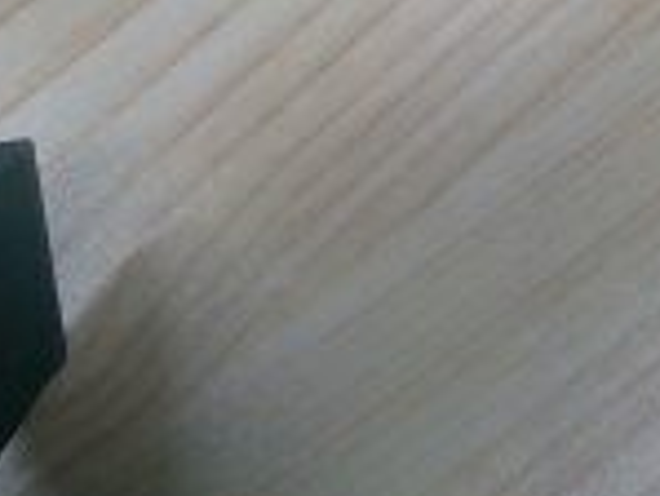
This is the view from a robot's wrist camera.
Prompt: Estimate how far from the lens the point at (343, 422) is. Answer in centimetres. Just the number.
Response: 8.8

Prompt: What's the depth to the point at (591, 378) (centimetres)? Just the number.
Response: 8.6

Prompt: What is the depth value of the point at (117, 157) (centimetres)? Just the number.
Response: 9.6

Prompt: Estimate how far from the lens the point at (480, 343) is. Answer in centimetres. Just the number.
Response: 8.8

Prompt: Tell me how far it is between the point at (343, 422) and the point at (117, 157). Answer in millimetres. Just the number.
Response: 34

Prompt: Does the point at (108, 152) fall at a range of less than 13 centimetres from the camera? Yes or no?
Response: yes

